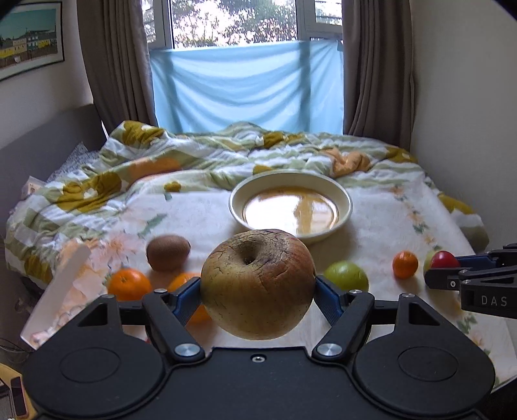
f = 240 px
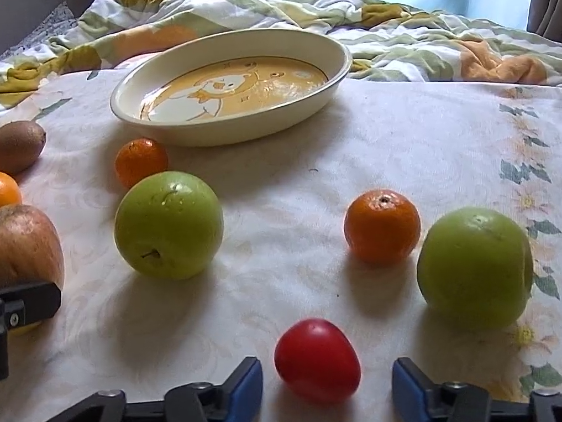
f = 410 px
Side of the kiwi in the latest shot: left.
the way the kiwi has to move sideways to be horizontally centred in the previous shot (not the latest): right.
